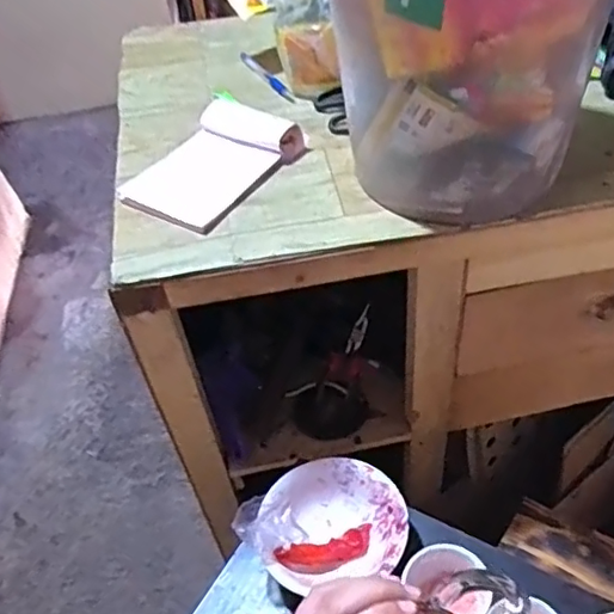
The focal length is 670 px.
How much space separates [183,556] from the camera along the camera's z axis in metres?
1.44

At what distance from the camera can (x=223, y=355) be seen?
82.2 cm

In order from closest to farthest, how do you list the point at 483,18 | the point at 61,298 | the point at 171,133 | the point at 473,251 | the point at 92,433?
the point at 483,18
the point at 473,251
the point at 171,133
the point at 92,433
the point at 61,298

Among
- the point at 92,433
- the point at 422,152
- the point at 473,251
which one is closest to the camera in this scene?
the point at 422,152

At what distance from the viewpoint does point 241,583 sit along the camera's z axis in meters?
0.70

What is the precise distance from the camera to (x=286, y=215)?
663mm

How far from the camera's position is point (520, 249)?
2.149 feet

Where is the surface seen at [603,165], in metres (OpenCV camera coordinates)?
(0.298, -0.141, 0.657)

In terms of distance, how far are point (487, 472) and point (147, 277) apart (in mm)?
637

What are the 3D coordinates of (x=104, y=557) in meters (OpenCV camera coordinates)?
(-0.427, 0.534, 1.433)

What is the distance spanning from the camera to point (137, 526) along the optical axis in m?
1.49

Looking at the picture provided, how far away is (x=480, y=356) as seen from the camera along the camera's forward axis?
0.76 metres

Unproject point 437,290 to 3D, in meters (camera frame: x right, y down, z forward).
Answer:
(0.135, -0.016, 0.677)

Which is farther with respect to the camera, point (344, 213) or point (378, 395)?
point (378, 395)

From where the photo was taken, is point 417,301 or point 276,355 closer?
point 417,301

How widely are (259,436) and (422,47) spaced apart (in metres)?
0.54

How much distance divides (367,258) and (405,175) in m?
0.08

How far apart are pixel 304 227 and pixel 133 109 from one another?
0.980 ft

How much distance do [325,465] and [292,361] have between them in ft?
0.59

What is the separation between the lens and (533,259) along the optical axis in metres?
0.67

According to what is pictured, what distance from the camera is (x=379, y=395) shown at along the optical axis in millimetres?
901

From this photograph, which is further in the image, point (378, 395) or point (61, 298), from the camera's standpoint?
point (61, 298)

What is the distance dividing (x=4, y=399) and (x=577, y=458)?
1420 mm
